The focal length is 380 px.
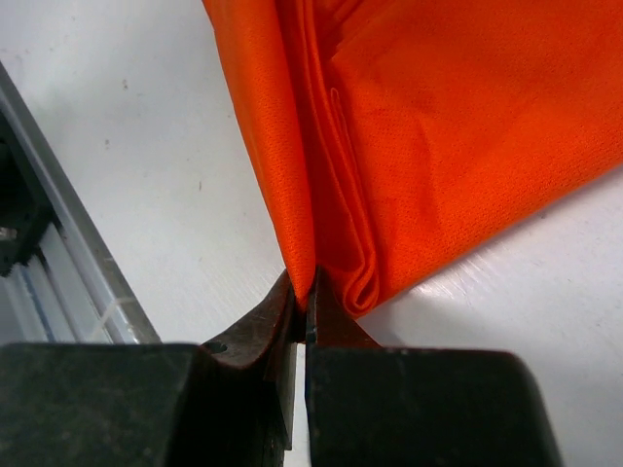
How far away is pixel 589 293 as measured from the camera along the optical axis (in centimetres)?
11.0

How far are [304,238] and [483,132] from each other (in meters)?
0.070

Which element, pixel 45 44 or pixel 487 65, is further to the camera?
pixel 45 44

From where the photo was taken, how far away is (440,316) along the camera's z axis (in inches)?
5.13

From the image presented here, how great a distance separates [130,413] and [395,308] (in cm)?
11.7

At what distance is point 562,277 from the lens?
0.373 feet

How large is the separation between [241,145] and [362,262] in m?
0.095

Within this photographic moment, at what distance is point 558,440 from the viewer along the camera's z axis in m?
0.109

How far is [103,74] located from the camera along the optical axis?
275mm

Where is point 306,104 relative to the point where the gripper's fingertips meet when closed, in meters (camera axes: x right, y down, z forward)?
(0.000, -0.069, 0.003)

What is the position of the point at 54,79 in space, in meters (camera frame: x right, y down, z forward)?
(-0.222, -0.128, 0.317)

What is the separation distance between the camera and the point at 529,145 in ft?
0.387

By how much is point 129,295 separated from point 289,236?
0.466ft

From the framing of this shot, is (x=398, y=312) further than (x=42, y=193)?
No

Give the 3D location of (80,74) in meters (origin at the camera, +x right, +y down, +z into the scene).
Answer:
(-0.187, -0.123, 0.295)

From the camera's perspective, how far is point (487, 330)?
122 millimetres

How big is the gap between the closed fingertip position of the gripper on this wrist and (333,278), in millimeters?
16

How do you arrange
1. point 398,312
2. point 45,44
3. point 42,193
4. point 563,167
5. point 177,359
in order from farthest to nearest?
point 45,44, point 42,193, point 398,312, point 563,167, point 177,359

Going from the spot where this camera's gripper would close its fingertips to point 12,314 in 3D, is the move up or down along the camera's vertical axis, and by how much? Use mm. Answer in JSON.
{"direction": "down", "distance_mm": 43}

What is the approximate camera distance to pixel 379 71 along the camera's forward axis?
0.491 ft

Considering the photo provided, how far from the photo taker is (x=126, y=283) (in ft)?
0.747

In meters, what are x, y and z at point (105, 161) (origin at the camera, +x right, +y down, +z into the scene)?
(-0.145, -0.047, 0.256)

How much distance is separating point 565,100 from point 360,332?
95 mm

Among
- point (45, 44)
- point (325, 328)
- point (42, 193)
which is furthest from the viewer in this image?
point (45, 44)

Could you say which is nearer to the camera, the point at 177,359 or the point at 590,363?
the point at 177,359

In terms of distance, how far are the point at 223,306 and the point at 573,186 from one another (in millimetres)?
148

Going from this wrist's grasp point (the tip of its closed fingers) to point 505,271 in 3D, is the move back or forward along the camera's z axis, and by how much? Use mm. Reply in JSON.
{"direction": "back", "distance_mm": 27}
